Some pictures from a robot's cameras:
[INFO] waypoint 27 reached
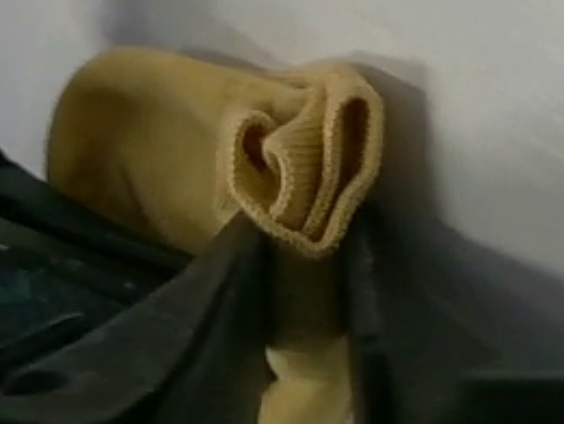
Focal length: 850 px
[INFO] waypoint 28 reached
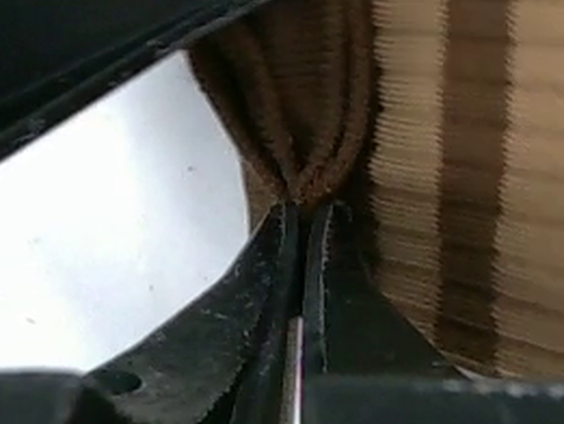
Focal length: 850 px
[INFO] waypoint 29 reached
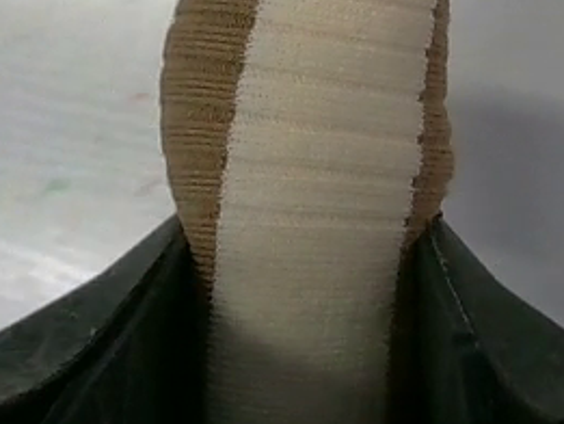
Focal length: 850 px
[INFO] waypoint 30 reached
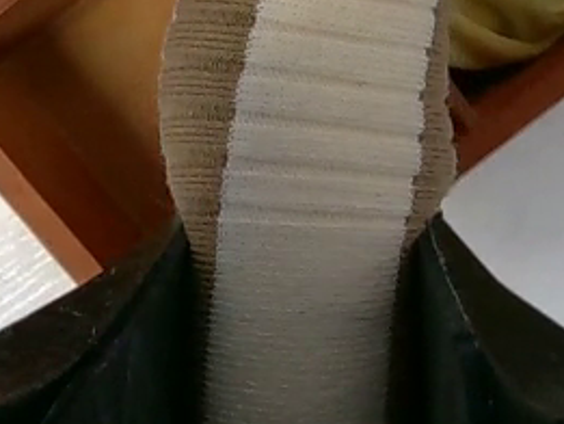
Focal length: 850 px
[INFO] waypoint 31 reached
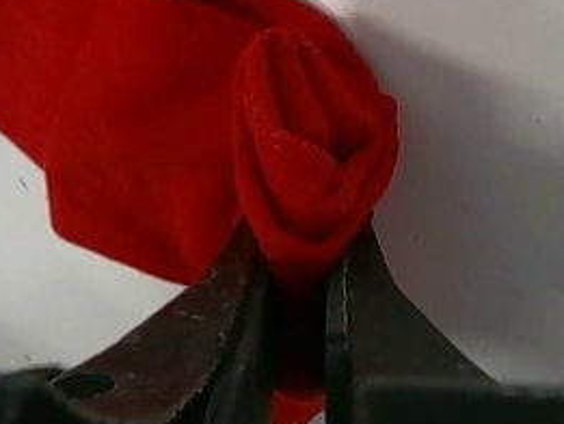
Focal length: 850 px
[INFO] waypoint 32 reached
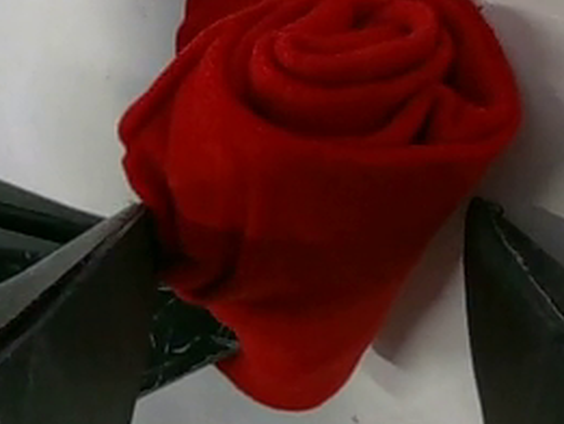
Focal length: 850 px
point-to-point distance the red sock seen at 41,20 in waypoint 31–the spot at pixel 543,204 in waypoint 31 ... 11.4 centimeters
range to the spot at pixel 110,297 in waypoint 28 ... 21.5 centimeters
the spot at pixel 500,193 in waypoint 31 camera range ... 14.1 centimeters
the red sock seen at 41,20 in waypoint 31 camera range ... 18.6 centimeters
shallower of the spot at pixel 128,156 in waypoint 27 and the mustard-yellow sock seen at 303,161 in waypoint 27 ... the mustard-yellow sock seen at 303,161 in waypoint 27
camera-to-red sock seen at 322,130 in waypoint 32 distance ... 12.6 centimeters
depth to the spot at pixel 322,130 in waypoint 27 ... 13.5 centimeters
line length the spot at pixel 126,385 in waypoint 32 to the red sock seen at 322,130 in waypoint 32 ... 4.8 centimeters
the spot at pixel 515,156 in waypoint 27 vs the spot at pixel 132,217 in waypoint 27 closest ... the spot at pixel 515,156 in waypoint 27
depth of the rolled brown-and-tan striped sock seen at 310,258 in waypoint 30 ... 12.1 centimeters
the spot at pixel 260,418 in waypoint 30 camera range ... 12.1 centimeters
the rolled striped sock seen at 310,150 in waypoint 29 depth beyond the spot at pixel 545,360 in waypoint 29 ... 3.2 centimeters
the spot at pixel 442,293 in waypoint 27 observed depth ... 13.9 centimeters
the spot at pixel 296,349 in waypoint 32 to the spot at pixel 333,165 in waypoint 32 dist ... 4.5 centimeters
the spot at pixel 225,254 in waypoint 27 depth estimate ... 12.2 centimeters
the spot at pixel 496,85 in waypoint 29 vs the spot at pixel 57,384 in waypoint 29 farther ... the spot at pixel 496,85 in waypoint 29
